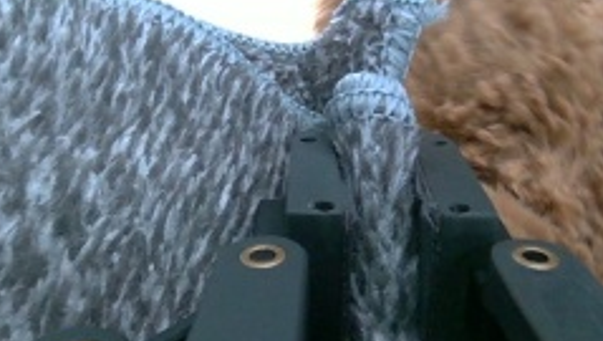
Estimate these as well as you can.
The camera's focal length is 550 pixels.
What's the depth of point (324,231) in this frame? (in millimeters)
81
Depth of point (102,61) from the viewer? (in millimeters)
133
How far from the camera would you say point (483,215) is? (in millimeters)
79
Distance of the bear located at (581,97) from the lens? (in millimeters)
148
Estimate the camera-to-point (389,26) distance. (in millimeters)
122
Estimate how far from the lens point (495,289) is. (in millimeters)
70
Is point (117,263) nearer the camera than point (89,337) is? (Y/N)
N.
